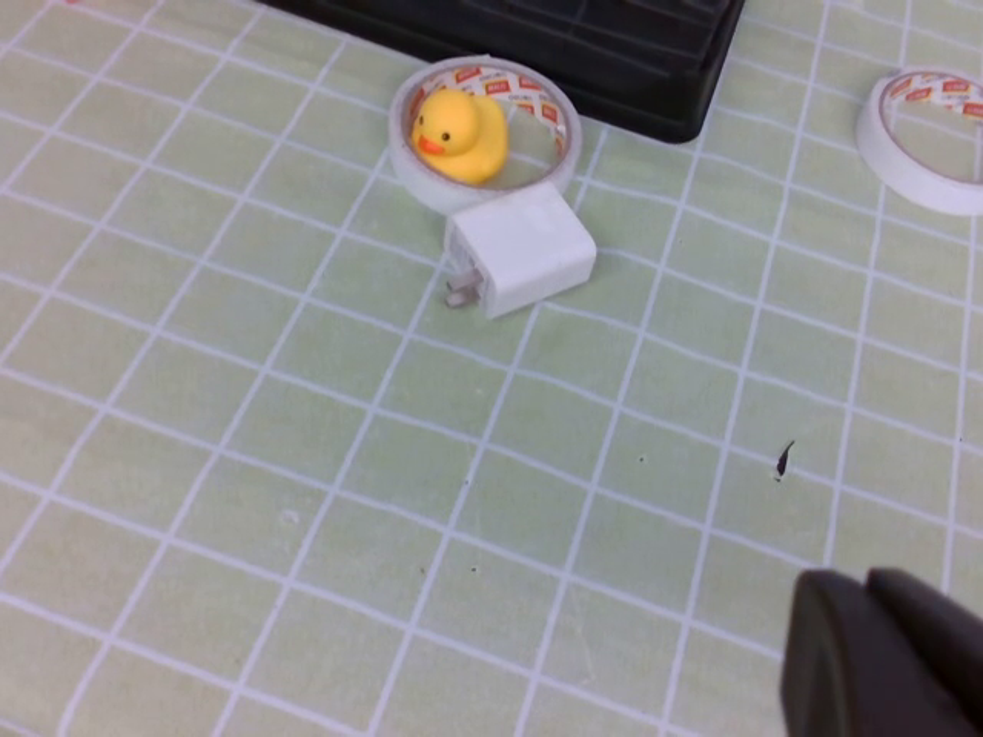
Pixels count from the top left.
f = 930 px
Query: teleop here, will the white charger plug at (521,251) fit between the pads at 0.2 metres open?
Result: yes
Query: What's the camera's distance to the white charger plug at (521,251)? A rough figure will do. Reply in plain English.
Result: The white charger plug at (521,251) is at a depth of 40 centimetres.
